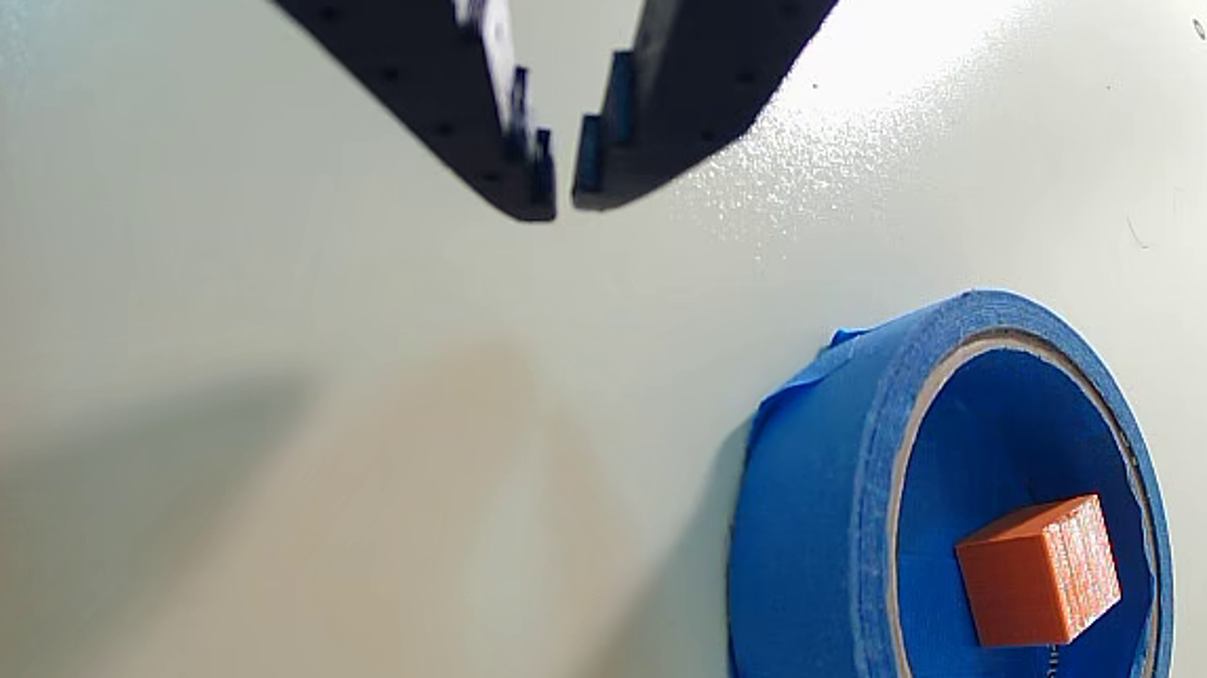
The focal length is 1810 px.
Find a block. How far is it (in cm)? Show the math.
Pixel: (1039, 573)
Opposite edges: (966, 595), (1112, 560)
Apparent size = √((1112 - 966)² + (595 - 560)²) = 150 px
Physical size ≈ 1.5 cm
Depth = focal length · physical size / apparent size = 1810 · 1.5 / 150 = 18.1 cm
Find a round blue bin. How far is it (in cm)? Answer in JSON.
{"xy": [852, 601], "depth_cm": 15.8}
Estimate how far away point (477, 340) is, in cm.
15.2
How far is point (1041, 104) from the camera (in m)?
0.205
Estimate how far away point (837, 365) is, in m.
0.170
